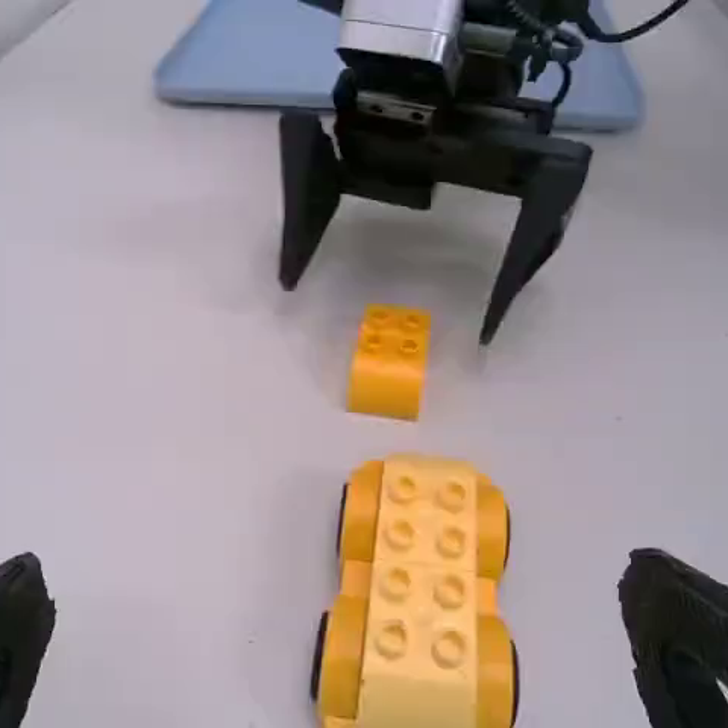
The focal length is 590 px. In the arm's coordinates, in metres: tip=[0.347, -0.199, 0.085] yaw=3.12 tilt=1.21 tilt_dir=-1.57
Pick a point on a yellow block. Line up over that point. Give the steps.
Yellow block: pixel (387, 378)
Where the gripper would land: (359, 718)
Error right in the image ~ 0.015 m
Error up in the image ~ 0.133 m
Image right, in the arm's axes = (cos(yaw), sin(yaw)) = (cos(3.12), sin(3.12)) = (-1.000, 0.022)
Image up, in the arm's axes = (-sin(yaw), cos(yaw)) = (-0.022, -1.000)
Move = error right * image right + error up * image up = 0.015 * (-1.000, 0.022) + 0.133 * (-0.022, -1.000) = (-0.018, -0.133) m
Goal = tip + move = (0.347, -0.199) + (-0.018, -0.133) = (0.329, -0.332) m
Distance to move = sqrt((-0.018)**2 + (-0.133)**2) = 0.134 m
Lined up before the move (within 0.02 m)? 0.134 >= 0.02, so no
